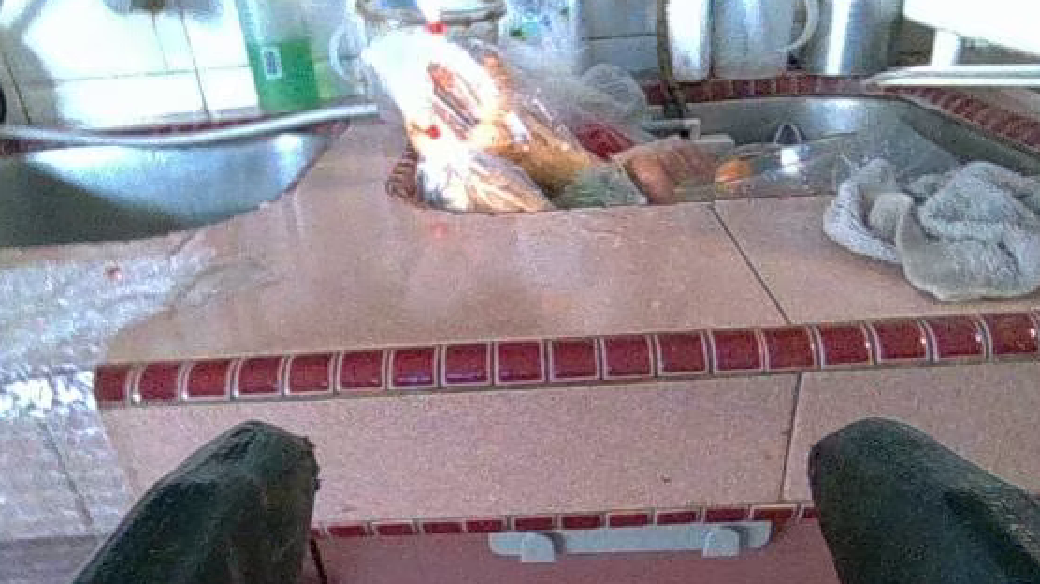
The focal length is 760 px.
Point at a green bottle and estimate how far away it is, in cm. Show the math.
Pixel: (274, 34)
Opposite edges: (245, 40), (307, 26)
Apparent span = sqrt((307 - 245)^2 + (40 - 26)^2) = 64 px
Real span: about 5.8 cm
Distance from the camera = focal length * real span / apparent span = 760 * 5.8 / 64 = 68.9 cm
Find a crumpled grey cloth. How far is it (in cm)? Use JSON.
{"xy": [967, 212], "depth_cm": 29.8}
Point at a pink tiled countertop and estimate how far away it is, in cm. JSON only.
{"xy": [528, 270], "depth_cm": 33.3}
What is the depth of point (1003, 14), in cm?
50.4
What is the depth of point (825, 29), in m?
0.672
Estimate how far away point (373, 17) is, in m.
0.565
